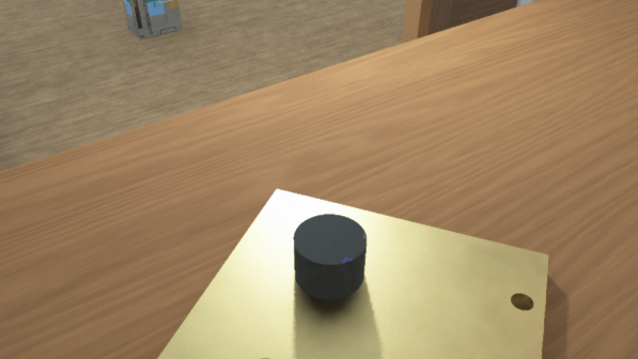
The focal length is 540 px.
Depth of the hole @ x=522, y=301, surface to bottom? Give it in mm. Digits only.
11
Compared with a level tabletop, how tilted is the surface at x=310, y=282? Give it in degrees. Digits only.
90
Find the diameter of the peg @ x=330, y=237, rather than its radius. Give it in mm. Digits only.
49
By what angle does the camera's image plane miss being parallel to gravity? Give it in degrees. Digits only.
37
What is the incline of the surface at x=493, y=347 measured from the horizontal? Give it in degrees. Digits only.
0
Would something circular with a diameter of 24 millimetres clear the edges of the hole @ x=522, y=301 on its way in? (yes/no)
no
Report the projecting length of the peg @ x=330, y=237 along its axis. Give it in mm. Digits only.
33
